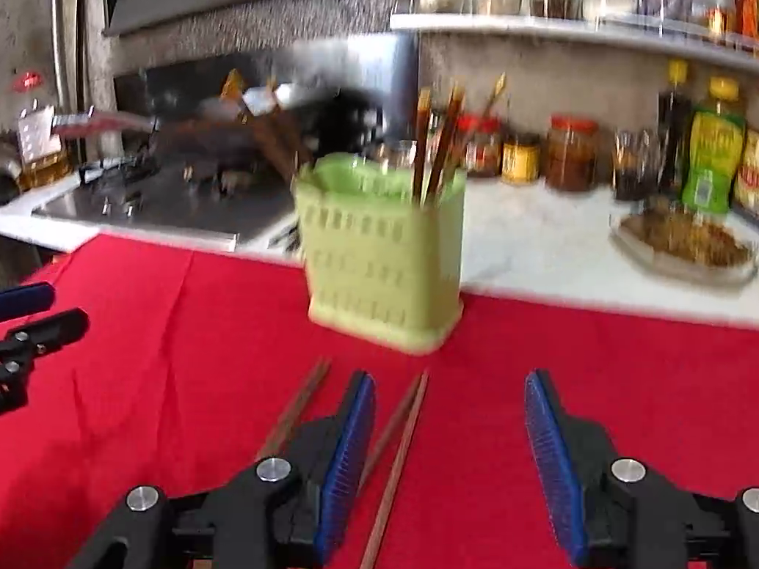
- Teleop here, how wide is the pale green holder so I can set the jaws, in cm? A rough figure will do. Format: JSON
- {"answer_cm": 14}
